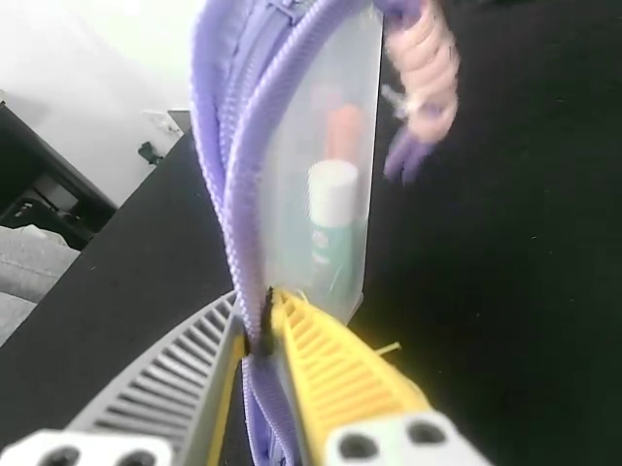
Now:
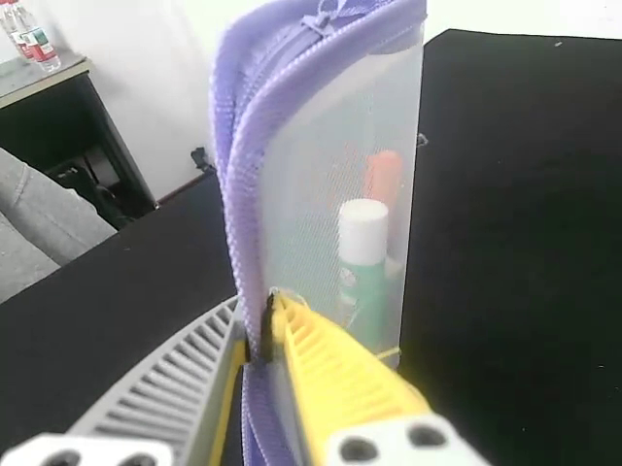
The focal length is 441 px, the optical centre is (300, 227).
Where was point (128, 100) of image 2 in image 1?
[55, 118]
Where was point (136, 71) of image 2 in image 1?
[52, 86]
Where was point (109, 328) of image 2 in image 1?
[99, 348]
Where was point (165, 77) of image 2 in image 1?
[83, 82]
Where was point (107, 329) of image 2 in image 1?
[97, 349]
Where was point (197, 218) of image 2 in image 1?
[149, 218]
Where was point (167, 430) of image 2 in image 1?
on the gripper
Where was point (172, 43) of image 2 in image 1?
[77, 45]
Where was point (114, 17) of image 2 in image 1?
[10, 39]
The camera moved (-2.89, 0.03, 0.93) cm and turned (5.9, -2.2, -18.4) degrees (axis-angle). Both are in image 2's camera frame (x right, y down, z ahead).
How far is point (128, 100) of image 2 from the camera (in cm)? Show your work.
Match in image 1: (55, 118)
Lens distortion: small
Without the rotation = (55, 118) rotated by (-5.9, 2.2, 18.4) degrees = (120, 101)
Disparity in x = 120 - 128 = -8 px, too small to triangulate
Estimated depth ≈ 153.6 cm
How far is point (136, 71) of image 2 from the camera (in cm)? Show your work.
Match in image 1: (52, 86)
Lens distortion: small
Without the rotation = (52, 86) rotated by (-5.9, 2.2, 18.4) degrees = (128, 72)
Disparity in x = 128 - 136 = -8 px, too small to triangulate
Estimated depth ≈ 151.6 cm
